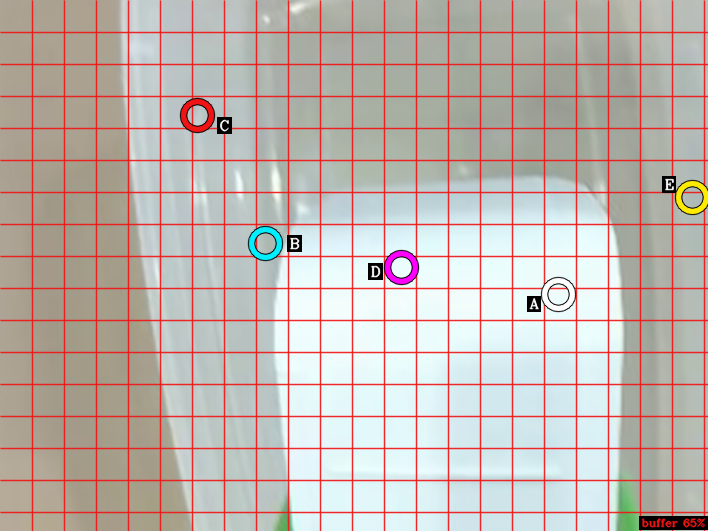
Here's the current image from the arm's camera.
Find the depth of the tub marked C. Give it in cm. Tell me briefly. It's roughly 32 centimeters from the lens.
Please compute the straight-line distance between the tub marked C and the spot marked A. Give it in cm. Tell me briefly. My estimate is 24 centimeters.
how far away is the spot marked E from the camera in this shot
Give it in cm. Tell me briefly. I'd estimate 32 centimeters.
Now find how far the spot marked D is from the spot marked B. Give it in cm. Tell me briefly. My estimate is 29 centimeters.
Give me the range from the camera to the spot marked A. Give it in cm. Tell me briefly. It's about 10 centimeters away.
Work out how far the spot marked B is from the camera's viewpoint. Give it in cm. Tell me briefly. The depth is 39 centimeters.
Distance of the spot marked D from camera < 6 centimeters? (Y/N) N
